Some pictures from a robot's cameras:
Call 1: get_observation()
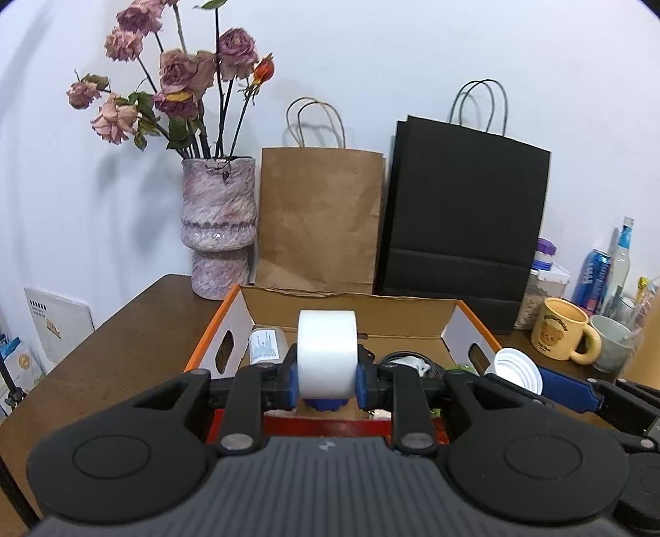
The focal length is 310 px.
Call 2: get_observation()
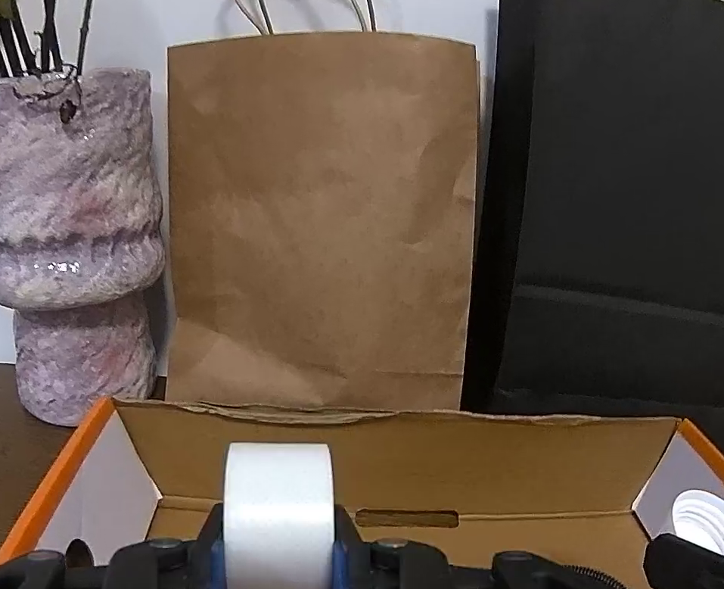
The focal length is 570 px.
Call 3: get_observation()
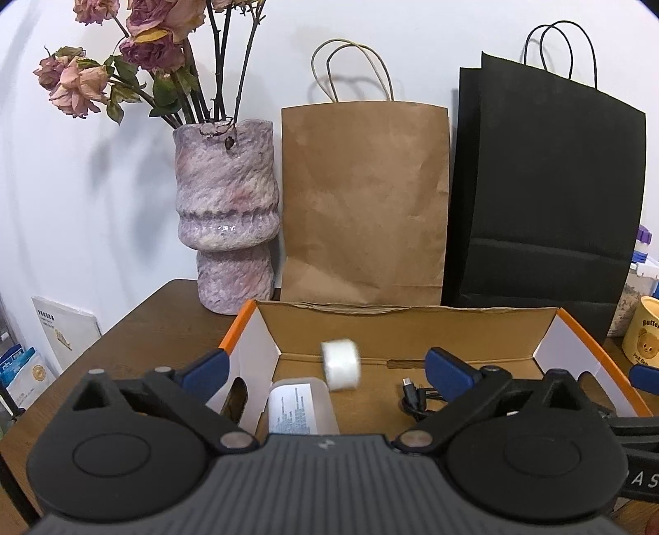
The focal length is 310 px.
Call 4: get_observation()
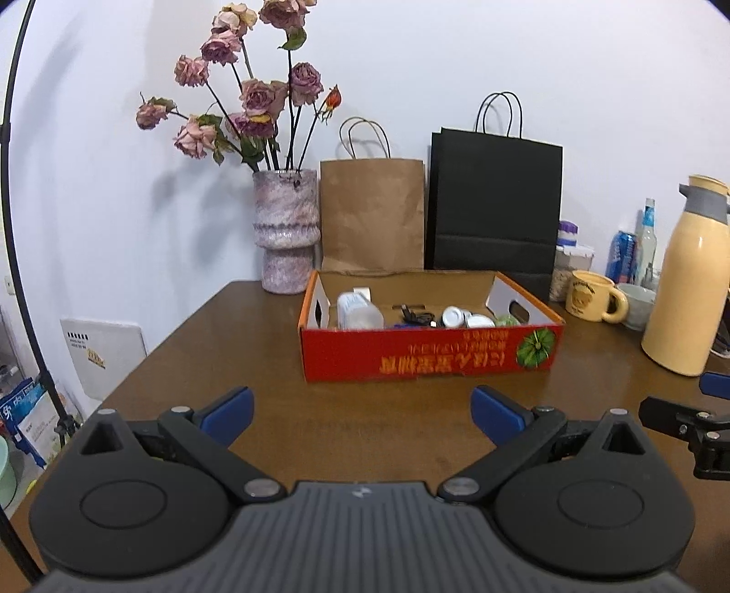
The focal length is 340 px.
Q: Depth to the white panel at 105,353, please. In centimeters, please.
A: 88cm
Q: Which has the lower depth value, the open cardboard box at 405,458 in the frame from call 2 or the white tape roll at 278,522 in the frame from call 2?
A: The white tape roll
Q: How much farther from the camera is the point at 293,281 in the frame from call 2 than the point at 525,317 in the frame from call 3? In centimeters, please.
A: 9cm
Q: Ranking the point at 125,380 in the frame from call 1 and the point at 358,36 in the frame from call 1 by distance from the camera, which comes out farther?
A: The point at 358,36 in the frame from call 1
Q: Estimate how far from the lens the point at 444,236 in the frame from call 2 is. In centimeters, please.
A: 35cm
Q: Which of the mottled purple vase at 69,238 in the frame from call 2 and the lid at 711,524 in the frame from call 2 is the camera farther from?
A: The mottled purple vase
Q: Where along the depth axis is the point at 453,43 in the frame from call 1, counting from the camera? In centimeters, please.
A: 41cm
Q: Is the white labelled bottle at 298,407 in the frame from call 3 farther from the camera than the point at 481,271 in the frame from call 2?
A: No
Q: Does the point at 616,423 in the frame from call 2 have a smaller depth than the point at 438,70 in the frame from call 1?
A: Yes
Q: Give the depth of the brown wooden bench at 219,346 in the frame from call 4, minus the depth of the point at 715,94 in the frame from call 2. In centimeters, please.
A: 19cm
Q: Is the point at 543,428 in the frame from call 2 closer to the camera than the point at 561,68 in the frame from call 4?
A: Yes
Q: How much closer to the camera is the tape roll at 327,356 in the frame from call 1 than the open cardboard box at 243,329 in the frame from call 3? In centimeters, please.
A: 12cm
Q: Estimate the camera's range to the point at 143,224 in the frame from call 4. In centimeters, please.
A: 73cm
